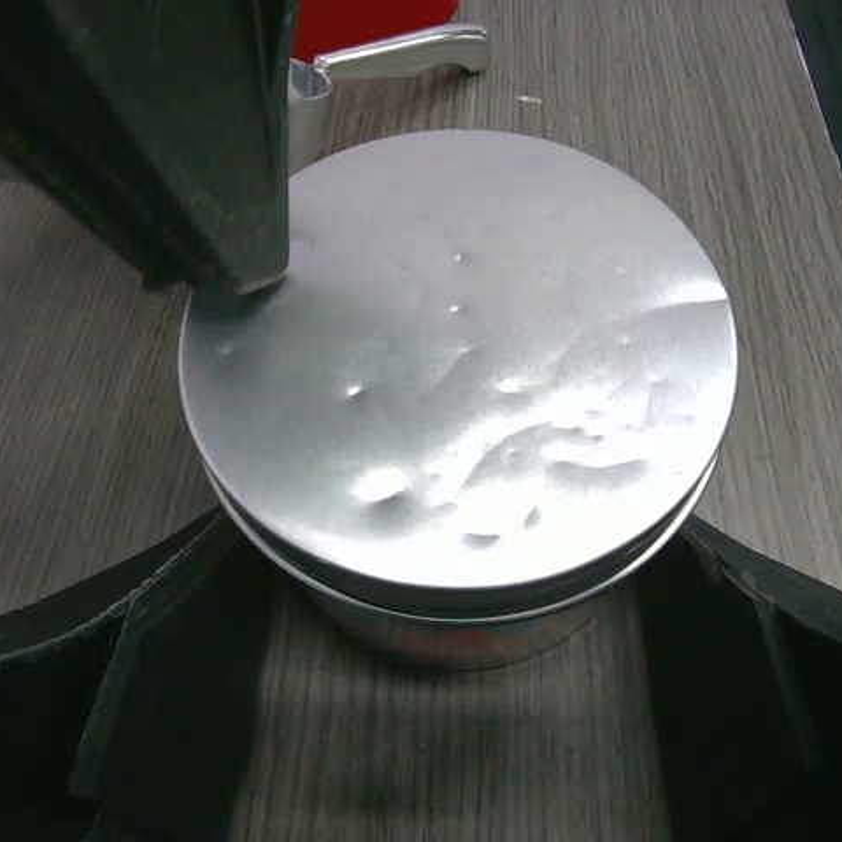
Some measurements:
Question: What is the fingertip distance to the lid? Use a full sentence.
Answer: The gap from the gripper tips to the lid is around 6.0 cm.

